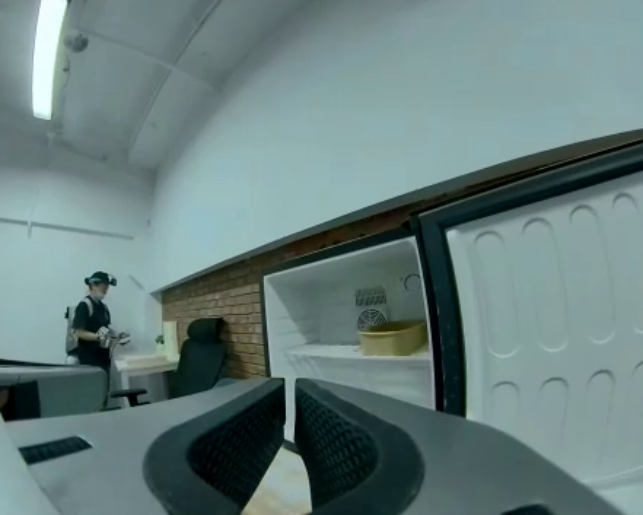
Pick the nearer of point column 210, row 339 and the container at column 391, row 337.
The container at column 391, row 337, it seems.
Report the point-to-point distance between point column 432, row 159 and the container at column 391, row 337.
564mm or so.
For point column 150, row 334 and point column 140, row 417, whose distance to the camera is larger?
That's point column 150, row 334.
How far back from the lens is point column 432, row 159?
Approximately 649mm.
Tell me how much more distant point column 98, row 241 is than point column 356, row 324.
1221mm more distance.
Need depth of point column 484, row 209 from the camera.
The camera is 251mm from point column 484, row 209.
